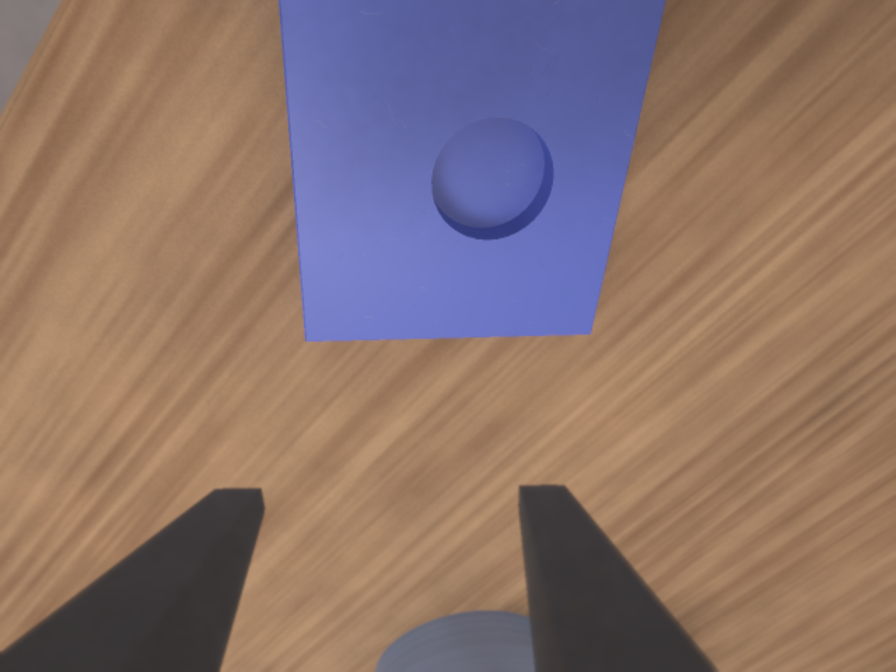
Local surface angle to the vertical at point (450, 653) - 2°
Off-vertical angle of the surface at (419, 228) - 90°
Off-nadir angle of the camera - 34°
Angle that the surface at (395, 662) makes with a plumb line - 3°
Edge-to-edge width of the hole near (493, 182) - 1.2 inches
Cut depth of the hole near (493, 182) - 0.3 inches
